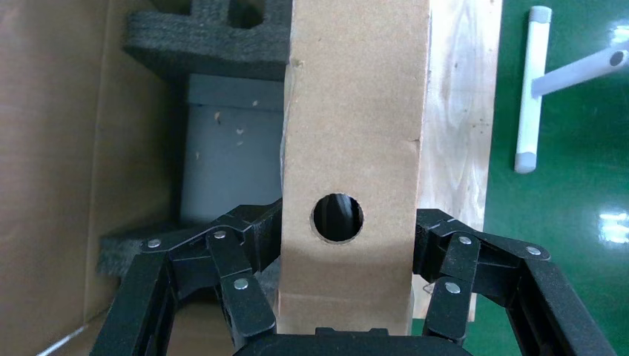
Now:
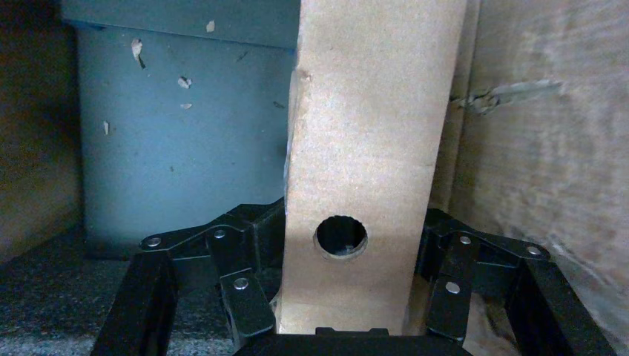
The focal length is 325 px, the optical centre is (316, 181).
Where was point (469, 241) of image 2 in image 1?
on the gripper
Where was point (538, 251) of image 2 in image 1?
on the gripper
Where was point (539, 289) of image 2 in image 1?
on the gripper
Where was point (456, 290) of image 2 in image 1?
on the gripper
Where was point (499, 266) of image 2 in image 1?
on the gripper
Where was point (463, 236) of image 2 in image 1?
on the gripper
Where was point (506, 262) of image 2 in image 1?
on the gripper
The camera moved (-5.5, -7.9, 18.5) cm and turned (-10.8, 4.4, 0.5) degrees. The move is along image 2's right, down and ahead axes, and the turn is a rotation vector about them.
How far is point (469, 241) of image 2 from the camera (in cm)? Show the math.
Match in image 1: it moves with the camera, so can't triangulate
Depth ≈ 11.1 cm
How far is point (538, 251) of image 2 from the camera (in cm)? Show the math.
Match in image 1: it moves with the camera, so can't triangulate
Depth ≈ 10.6 cm
